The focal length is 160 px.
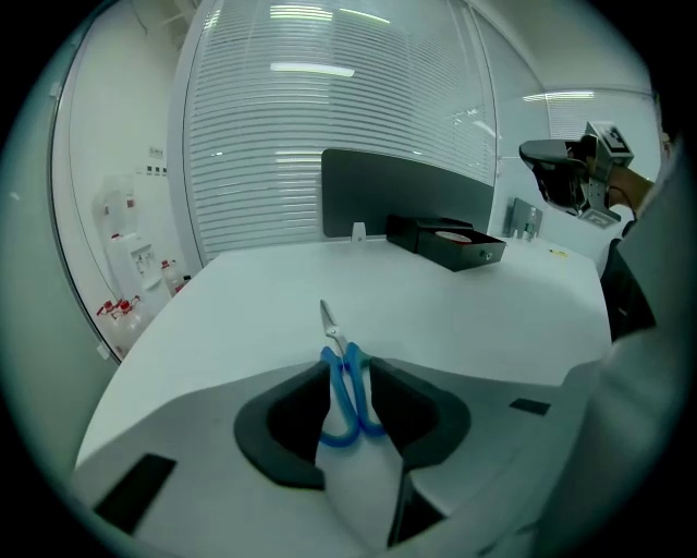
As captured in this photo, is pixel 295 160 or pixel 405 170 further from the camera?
pixel 405 170

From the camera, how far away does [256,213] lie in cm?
38.9

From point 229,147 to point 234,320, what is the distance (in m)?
0.43

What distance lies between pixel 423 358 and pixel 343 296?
0.413 feet

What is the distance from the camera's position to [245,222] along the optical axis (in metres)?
0.39

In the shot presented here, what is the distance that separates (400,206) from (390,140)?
0.21 meters

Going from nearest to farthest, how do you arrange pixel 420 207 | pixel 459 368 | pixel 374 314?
pixel 459 368 < pixel 374 314 < pixel 420 207

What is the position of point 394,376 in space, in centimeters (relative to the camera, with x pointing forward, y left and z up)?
(7.0, -2.3, -4.9)

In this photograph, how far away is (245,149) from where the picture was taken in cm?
31.4

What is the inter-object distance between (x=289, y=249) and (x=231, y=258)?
14.8 cm

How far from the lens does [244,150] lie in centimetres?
31.4

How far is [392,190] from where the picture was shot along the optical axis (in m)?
0.44

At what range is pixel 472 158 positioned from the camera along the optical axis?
50.1 cm

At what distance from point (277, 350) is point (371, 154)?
47.9cm

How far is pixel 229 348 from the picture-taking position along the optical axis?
0.457ft

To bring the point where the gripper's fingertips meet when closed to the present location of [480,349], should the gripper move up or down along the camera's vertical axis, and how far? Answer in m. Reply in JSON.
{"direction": "down", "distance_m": 0.023}

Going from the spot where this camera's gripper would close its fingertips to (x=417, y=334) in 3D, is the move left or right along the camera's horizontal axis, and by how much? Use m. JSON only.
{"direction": "right", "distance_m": 0.068}

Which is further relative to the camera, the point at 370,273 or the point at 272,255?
the point at 272,255

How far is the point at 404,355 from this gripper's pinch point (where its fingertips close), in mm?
58

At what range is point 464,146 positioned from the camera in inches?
18.58

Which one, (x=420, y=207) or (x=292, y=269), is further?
(x=420, y=207)

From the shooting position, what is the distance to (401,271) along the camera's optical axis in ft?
0.96

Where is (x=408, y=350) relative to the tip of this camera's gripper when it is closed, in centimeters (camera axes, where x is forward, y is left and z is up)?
(3.3, -5.2, -1.8)

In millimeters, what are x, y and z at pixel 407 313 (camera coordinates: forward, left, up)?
(191, -76, -47)

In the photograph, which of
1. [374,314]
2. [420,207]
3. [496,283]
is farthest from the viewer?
[420,207]

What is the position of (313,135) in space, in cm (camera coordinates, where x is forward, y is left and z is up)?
(34.8, 8.5, 36.4)

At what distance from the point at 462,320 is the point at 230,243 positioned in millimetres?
534
